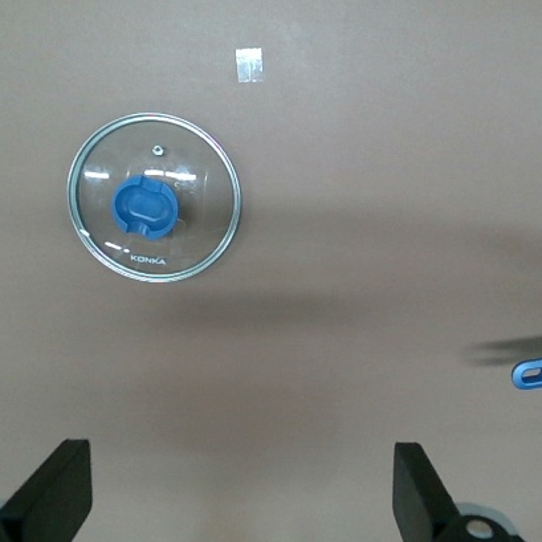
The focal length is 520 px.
Measured left/right from the fingertips, the lid near x=154, y=191 sits 4.0 in to the left.
Measured from the camera, the lid near x=154, y=191 is 18.5 in away.
